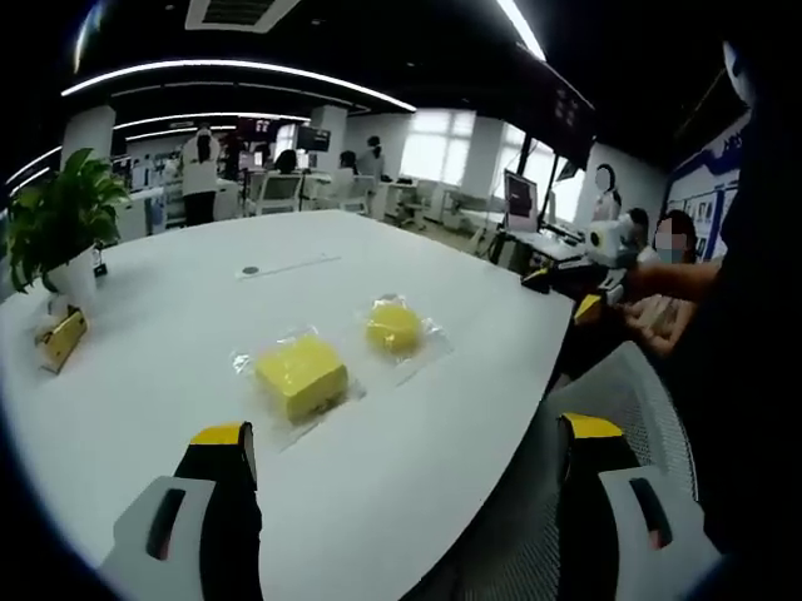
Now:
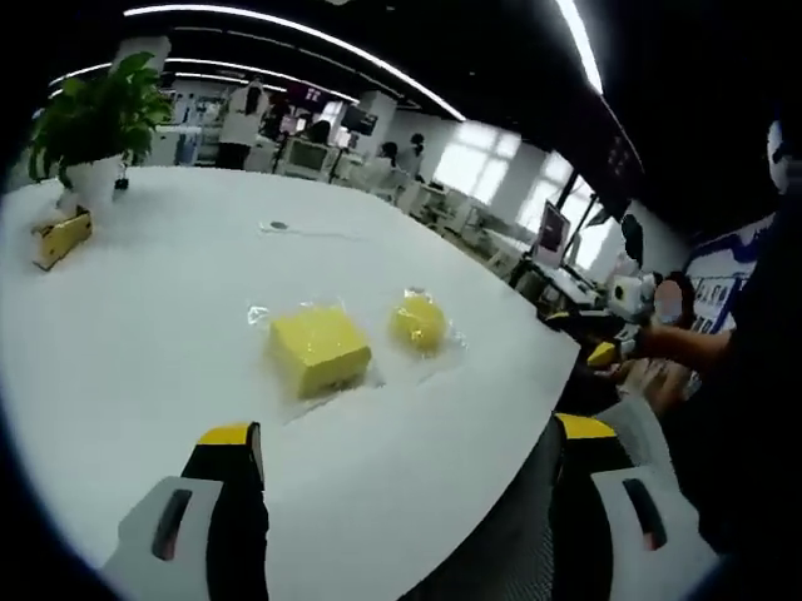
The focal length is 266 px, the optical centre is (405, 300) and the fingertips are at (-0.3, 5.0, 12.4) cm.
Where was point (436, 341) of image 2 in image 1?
[414, 339]
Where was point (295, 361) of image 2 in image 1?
[279, 394]
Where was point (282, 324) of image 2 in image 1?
[264, 365]
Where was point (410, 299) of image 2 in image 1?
[379, 310]
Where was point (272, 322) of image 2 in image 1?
[255, 366]
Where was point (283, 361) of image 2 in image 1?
[272, 396]
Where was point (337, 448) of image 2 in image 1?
[330, 463]
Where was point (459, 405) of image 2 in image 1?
[443, 397]
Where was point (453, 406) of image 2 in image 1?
[436, 399]
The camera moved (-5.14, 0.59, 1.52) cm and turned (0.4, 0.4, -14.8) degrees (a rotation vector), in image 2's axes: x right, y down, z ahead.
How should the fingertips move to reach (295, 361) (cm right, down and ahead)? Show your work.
In image 1: (279, 394)
Lens distortion: too large to triangulate
Depth by eye ≈ 21.1 cm
Right of the camera ≈ -9.5 cm
Down from the camera ≈ 5.2 cm
Offset = (right, down, depth) - fingertips = (-9.5, 5.2, 21.1) - (-0.3, 5.0, 12.4) = (-9.2, 0.2, 8.7) cm
Would the fingertips close on that exact spot? no
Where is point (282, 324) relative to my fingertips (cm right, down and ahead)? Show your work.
In image 1: (264, 365)
Lens distortion: too large to triangulate
Depth by eye ≈ 23.3 cm
Right of the camera ≈ -11.7 cm
Down from the camera ≈ 2.3 cm
Offset = (right, down, depth) - fingertips = (-11.7, 2.3, 23.3) - (-0.3, 5.0, 12.4) = (-11.4, -2.7, 10.9) cm
Would the fingertips close on that exact spot? no
